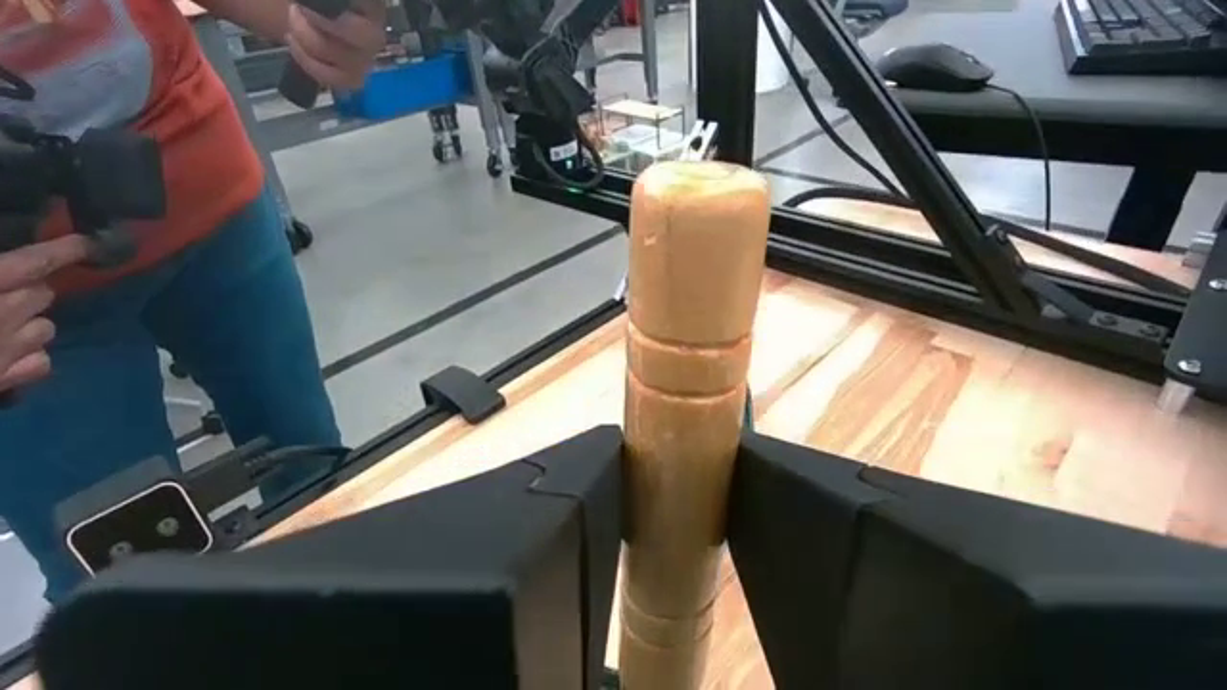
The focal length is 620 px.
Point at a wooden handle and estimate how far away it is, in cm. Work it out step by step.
Location: (694, 345)
Endpoints: (623, 423), (740, 427)
Apparent size = sqrt((740 - 623)**2 + (427 - 423)**2) = 117 px
Real size ~ 1.7 cm
Depth = focal length * real size / apparent size = 620 * 1.7 / 117 = 9.0 cm
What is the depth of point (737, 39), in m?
0.43
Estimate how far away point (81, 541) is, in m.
0.26
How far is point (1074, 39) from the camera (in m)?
0.69
